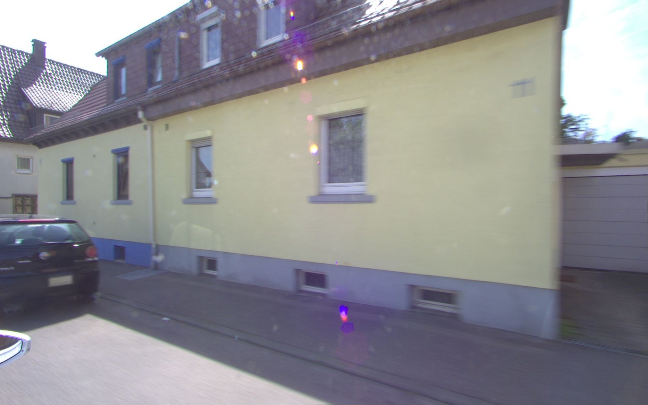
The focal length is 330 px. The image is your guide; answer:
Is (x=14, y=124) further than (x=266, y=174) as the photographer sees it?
Yes

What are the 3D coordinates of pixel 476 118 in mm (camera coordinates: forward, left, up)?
(4097, -1878, 1073)

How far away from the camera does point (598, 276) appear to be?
679 cm

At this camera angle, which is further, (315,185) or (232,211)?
(232,211)

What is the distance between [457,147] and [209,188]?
5109 millimetres

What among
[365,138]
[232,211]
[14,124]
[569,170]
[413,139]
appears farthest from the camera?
[14,124]

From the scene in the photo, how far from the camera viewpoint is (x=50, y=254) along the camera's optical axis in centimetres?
489

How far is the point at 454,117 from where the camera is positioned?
13.9 feet

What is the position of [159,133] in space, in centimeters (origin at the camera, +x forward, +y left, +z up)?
(793, 395, 172)

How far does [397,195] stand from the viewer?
4652 mm

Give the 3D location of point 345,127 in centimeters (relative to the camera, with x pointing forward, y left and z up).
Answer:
(541, -34, 128)

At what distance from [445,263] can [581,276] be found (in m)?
4.47

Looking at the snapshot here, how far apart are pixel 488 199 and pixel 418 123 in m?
1.32

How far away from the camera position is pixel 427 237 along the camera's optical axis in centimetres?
443

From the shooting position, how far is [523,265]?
3795 mm

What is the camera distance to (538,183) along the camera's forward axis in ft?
12.2

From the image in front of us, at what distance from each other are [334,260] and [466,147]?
2.44m

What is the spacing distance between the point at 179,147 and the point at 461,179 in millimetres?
6103

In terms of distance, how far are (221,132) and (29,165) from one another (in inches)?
704

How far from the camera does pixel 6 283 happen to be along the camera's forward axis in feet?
14.4

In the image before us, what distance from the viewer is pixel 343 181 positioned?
17.9 ft

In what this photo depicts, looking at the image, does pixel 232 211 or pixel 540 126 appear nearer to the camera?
pixel 540 126

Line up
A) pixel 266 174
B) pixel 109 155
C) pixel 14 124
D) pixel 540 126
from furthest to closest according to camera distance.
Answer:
pixel 14 124, pixel 109 155, pixel 266 174, pixel 540 126
